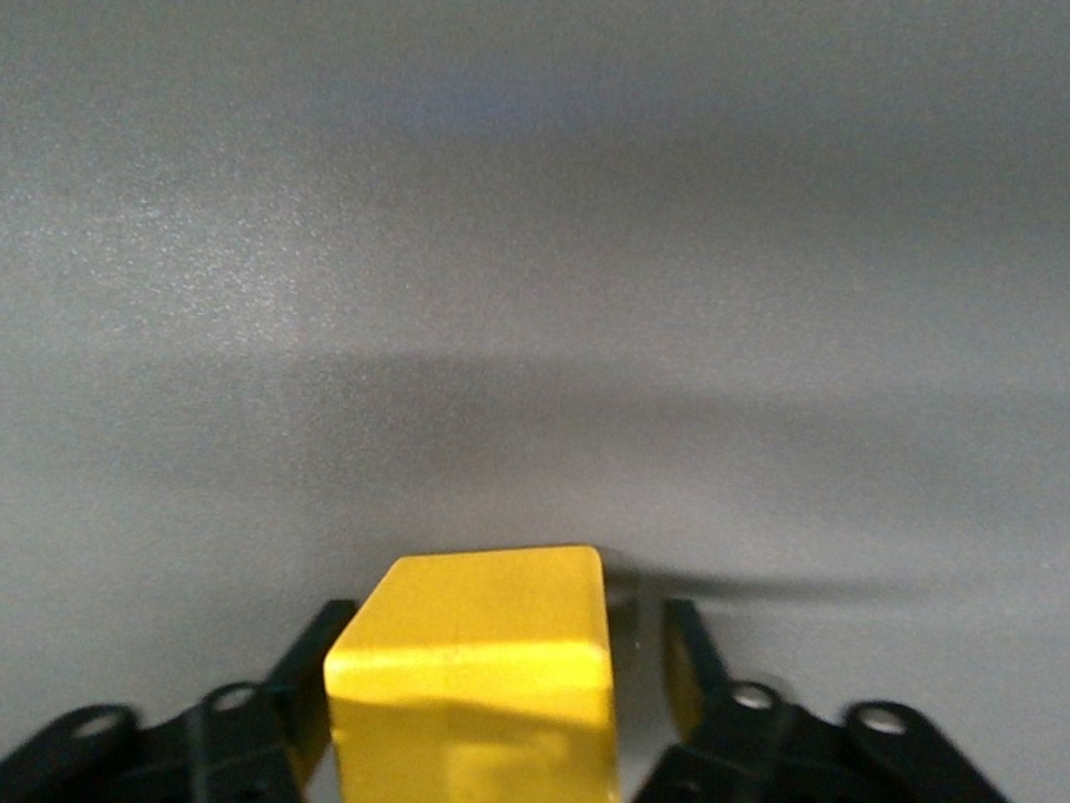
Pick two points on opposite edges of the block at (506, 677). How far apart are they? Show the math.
True size ~ 4.7 cm
Opposite edges: (325, 685), (613, 673)
Apparent size = sqrt((613 - 325)**2 + (685 - 673)**2) = 288 px
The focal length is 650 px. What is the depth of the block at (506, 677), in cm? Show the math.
Depth = focal length * true size / apparent size = 650 * 4.7 / 288 = 10.6 cm
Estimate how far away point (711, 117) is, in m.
0.14
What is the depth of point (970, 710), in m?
0.15
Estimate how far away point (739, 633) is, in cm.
15.3
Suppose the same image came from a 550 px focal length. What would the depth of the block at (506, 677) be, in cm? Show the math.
Depth = focal length * true size / apparent size = 550 * 4.7 / 288 = 9.0 cm
